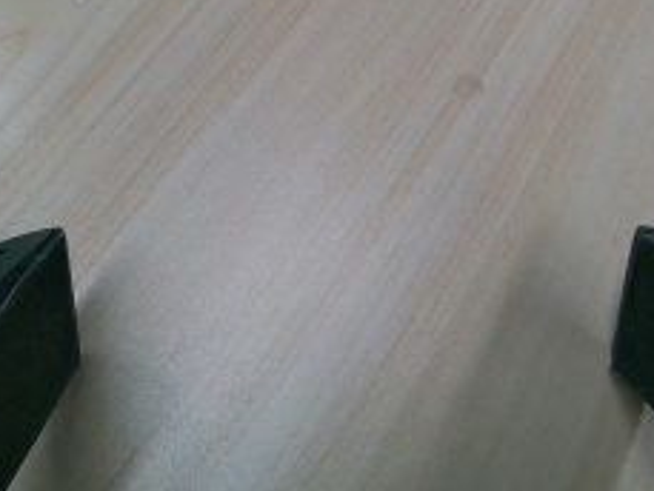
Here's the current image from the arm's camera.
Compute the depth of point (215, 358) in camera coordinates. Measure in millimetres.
102 mm

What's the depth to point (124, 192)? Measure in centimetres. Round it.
11 cm

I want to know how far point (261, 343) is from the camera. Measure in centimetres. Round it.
10 cm

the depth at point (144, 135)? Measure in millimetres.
119 mm

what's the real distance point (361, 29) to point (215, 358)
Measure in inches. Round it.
3 in

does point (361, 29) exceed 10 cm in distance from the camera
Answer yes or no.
yes

